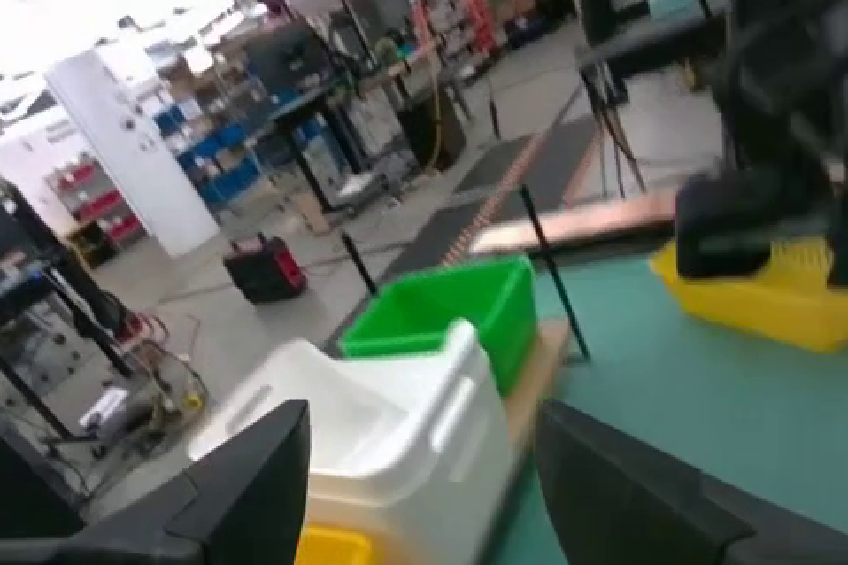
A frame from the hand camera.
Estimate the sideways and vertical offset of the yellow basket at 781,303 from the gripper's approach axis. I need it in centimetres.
The gripper should go 29.7 centimetres right and 7.6 centimetres down.
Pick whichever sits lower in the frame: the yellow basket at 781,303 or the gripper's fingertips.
In the frame, the gripper's fingertips appear lower than the yellow basket at 781,303.
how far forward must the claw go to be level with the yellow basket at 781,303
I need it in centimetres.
31.1 centimetres in the pointing direction.
